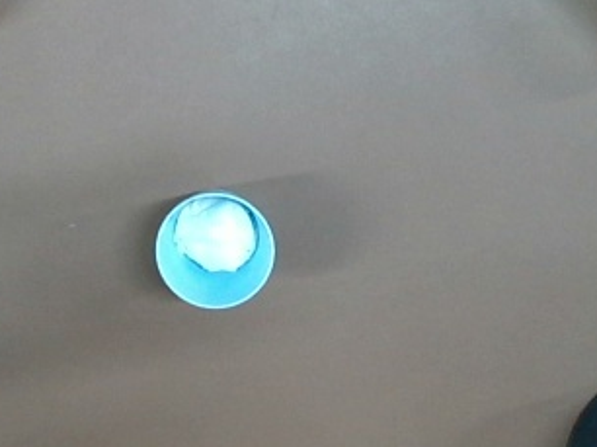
depth of pixel [387, 241] = 57.6 centimetres.
estimated depth of pixel [568, 319] = 60.1 centimetres.
pixel [260, 94] depth (from camera) = 54.5 centimetres.
pixel [309, 215] distance to camera = 56.7 centimetres.
pixel [313, 403] → pixel [260, 94] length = 24.4 centimetres.
